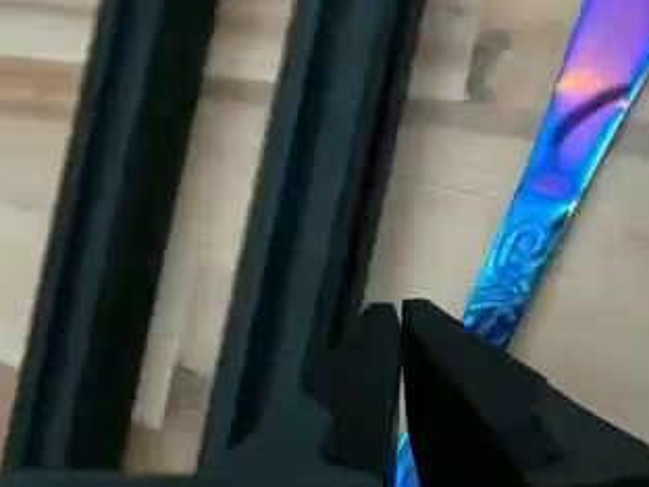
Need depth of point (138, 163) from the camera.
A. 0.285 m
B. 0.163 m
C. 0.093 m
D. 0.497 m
B.
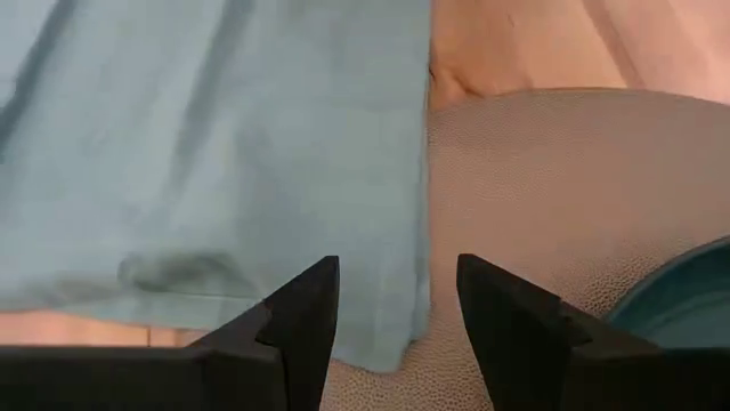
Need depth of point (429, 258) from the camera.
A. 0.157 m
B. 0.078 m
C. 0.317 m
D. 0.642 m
A.
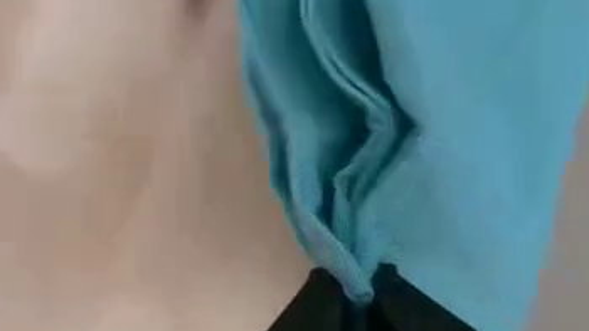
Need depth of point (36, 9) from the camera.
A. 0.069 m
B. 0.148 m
B.
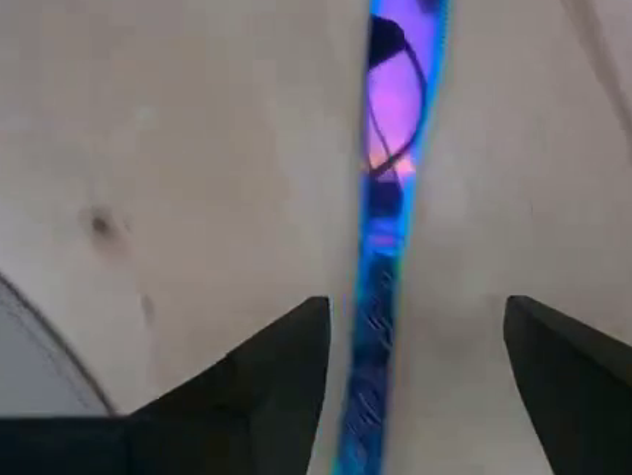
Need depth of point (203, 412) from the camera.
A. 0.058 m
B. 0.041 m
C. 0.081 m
A.
